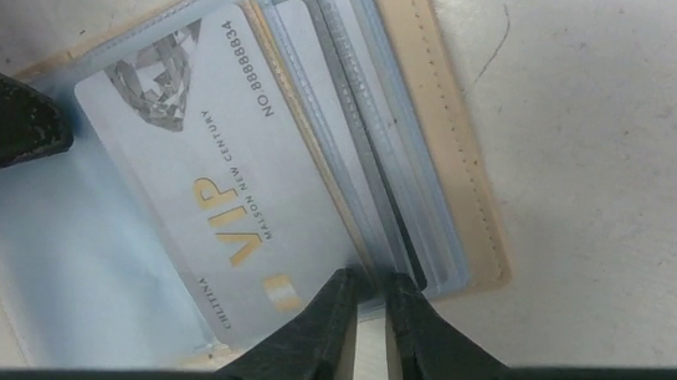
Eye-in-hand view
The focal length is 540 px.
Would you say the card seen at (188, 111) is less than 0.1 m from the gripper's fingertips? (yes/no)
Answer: Yes
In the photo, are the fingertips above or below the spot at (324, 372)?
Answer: Above
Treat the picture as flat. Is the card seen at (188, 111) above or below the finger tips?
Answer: Above
